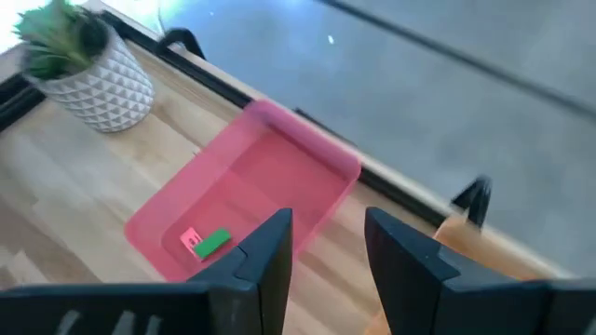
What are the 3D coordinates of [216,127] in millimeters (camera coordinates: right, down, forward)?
(-146, -68, 507)

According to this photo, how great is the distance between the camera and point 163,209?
40.7 cm

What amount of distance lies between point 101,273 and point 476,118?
1581 millimetres

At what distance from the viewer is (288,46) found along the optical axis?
1786 millimetres

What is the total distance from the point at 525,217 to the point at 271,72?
55.59 inches

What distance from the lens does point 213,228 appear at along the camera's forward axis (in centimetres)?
42.6

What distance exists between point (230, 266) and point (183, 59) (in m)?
0.588

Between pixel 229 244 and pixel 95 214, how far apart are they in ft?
0.709

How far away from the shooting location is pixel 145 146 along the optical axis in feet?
1.638

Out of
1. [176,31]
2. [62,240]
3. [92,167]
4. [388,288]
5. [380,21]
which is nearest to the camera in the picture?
[388,288]

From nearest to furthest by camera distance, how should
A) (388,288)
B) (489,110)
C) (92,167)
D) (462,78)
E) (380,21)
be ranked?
(388,288) < (92,167) < (489,110) < (462,78) < (380,21)

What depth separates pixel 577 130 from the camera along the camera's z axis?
1396 millimetres

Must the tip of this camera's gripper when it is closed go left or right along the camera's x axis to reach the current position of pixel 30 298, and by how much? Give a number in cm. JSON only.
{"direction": "left", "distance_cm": 4.2}

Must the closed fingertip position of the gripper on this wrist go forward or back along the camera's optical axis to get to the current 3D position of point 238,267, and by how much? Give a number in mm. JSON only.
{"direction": "back", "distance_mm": 46}

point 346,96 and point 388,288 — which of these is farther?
point 346,96

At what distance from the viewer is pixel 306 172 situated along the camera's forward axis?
1.496 ft

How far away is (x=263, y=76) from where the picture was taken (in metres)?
1.704

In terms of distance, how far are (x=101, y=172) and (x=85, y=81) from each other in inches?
5.74

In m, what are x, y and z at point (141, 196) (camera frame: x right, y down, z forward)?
(-0.246, 0.043, 0.457)

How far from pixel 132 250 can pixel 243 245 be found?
1.385 feet

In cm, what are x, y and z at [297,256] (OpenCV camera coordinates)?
(-0.8, 11.6, 40.2)

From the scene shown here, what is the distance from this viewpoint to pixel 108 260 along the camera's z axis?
0.416 metres

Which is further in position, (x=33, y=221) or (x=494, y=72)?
(x=494, y=72)

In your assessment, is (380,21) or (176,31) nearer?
(176,31)

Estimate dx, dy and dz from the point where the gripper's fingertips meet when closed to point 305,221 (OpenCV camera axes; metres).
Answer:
(-0.007, 0.054, 0.313)

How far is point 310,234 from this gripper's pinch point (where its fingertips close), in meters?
0.309

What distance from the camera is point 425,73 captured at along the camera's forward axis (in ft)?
5.288
